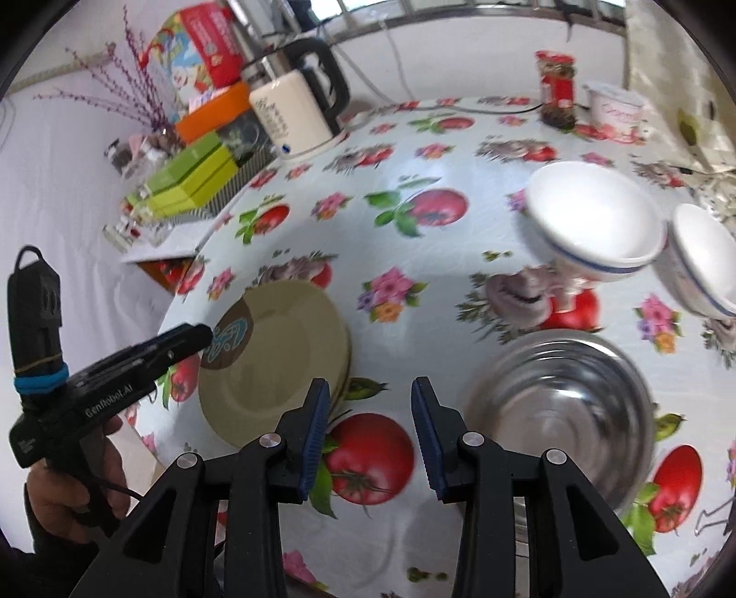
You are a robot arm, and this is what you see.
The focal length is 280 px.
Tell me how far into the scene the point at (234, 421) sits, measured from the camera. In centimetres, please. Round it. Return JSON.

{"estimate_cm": 20}

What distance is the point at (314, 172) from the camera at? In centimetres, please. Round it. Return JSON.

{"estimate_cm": 43}

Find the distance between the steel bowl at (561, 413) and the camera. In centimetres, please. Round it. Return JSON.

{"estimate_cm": 14}

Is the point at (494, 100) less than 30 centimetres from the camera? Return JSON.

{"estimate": false}

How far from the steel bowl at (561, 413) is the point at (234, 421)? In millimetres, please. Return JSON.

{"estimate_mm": 241}

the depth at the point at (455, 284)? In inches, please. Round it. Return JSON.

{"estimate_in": 9}

